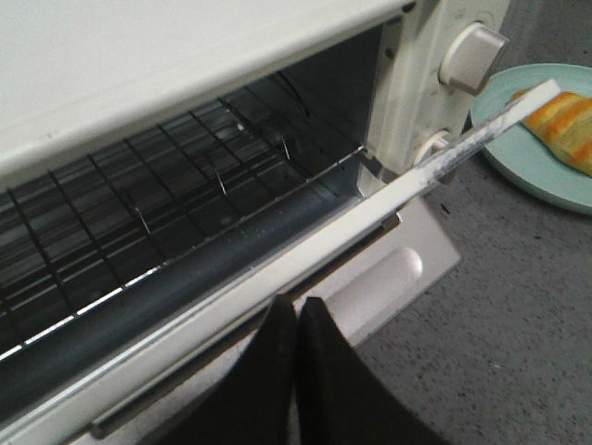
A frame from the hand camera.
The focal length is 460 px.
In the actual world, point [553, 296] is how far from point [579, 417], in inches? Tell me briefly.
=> Between point [553, 296] and point [579, 417], the distance is 2.8 in.
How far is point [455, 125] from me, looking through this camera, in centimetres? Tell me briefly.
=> In this image, the depth of point [455, 125] is roughly 26.7 cm.
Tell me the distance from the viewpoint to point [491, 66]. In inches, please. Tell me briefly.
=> From the lens, point [491, 66] is about 9.1 in away.
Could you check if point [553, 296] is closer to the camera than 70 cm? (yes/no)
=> yes
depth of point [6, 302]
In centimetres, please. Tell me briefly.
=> Looking through the camera, point [6, 302] is about 24.8 cm away.
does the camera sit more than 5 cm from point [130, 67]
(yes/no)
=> yes
